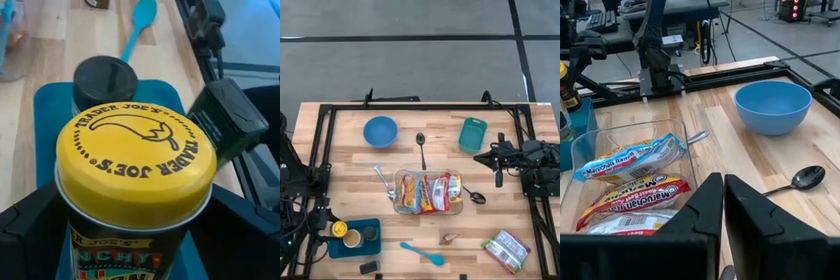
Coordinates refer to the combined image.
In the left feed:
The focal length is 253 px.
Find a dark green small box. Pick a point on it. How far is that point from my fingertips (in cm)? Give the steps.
Where the fingertips would meet: at (129, 186), depth: about 11.0 cm
Dark green small box: at (227, 121), depth: about 20.4 cm
Forward = object depth - fingertip depth = 20.4 - 11.0 = 9.4 cm
Right of the fingertips: about 8.9 cm
Down from the fingertips: about -3.7 cm
Straight-line distance = sqrt(forward^2 + right^2 + down^2) = sqrt(9.4^2 + 8.9^2 + (-3.7)^2) = 13.5 cm
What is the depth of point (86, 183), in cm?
6.4
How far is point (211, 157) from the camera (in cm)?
7.2
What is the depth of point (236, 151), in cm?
21.6
